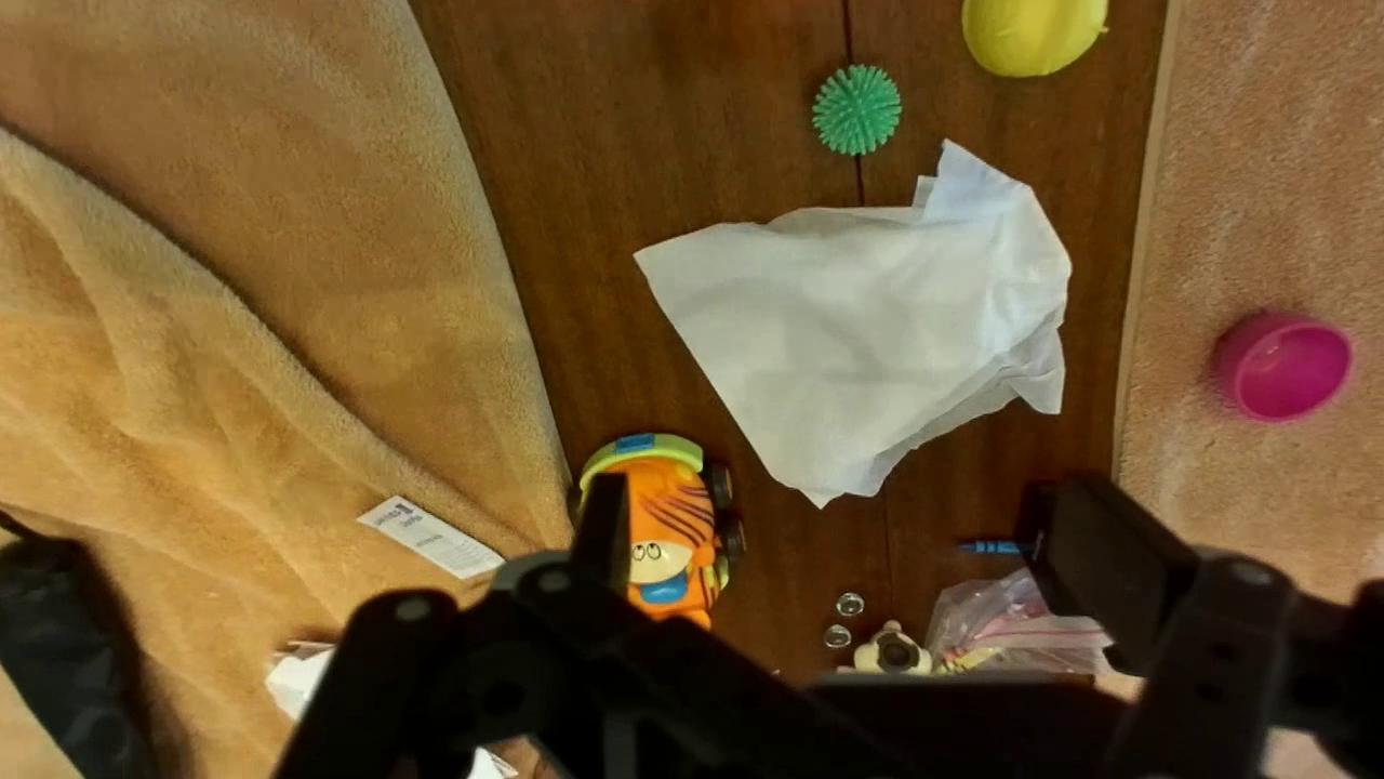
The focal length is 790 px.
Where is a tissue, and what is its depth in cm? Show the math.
Position in the image: (867, 317)
Endpoints: (716, 390), (1058, 239)
Apparent span = √((1058 - 716)² + (390 - 239)²) = 374 px
Physical span ≈ 19.5 cm
Distance = focal length × physical span / apparent span = 790 × 19.5 / 374 = 41.2 cm
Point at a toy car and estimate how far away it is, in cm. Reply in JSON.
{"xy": [684, 531], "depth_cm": 43.9}
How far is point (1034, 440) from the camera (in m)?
0.482
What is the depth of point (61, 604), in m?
0.469
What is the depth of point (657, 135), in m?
0.385
